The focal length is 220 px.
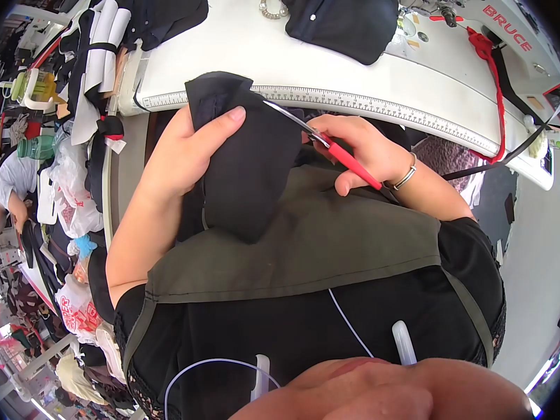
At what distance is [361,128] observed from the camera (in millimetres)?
210

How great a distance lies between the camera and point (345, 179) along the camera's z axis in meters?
0.20

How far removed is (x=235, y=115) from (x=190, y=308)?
18.5cm

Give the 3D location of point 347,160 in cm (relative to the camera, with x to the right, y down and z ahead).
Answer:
(6.9, -5.1, 20.9)

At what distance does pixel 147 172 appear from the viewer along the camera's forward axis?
168 millimetres

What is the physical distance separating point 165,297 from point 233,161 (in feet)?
0.50

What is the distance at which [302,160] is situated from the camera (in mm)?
437

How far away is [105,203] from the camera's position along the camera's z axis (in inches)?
14.52

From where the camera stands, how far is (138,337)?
0.511ft

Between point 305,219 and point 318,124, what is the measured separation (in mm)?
102

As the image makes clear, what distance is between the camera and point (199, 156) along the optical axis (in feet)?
0.53

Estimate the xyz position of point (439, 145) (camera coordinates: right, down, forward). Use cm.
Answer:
(73.2, -29.8, 75.2)

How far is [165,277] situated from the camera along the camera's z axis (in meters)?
0.20

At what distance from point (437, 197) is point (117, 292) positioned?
0.48 metres

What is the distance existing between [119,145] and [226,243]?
37.2cm

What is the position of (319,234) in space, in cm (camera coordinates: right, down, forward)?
(3.9, 2.4, 21.3)

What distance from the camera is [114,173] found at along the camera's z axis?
381 mm
